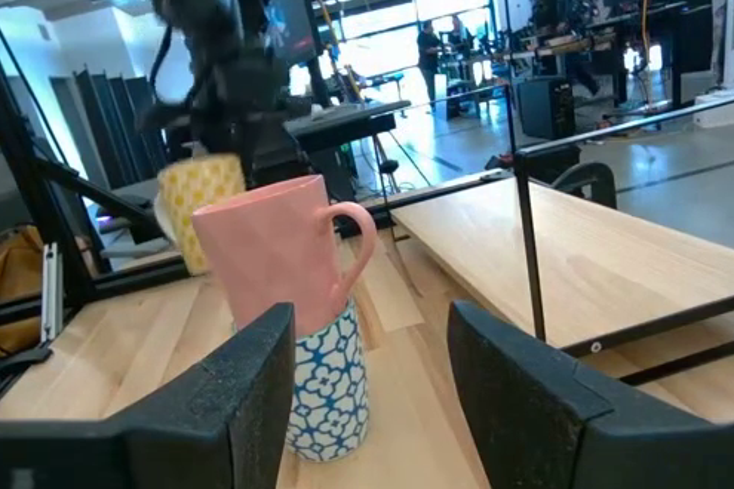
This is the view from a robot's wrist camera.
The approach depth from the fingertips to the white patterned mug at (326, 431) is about 16.2 centimeters.
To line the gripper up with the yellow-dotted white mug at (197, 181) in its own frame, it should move 13.6 centimeters left and 5.2 centimeters down.
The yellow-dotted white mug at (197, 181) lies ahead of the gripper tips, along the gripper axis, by 33.7 centimeters.
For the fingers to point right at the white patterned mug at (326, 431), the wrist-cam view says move down.
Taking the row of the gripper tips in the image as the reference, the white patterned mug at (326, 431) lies below it.
